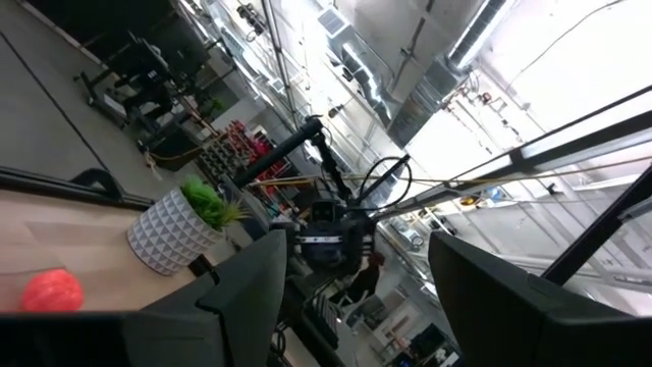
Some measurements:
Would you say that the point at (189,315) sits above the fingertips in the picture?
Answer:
Nope.
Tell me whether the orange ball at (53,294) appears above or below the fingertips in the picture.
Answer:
Below.
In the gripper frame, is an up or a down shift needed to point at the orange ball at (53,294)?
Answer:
Down.
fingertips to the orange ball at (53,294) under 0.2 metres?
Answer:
Nope.
